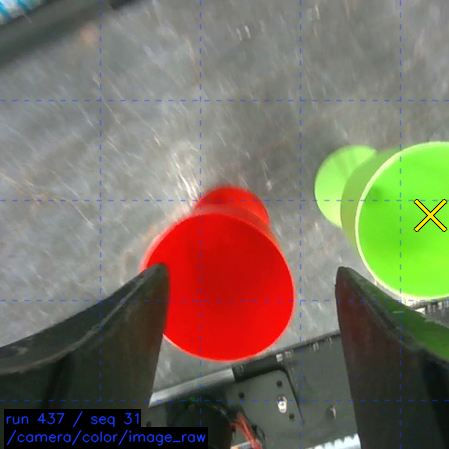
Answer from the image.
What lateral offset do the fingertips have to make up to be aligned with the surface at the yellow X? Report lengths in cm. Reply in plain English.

About 11.7 cm to the right.

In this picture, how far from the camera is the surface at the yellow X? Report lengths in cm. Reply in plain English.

Its depth is about 26.9 cm.

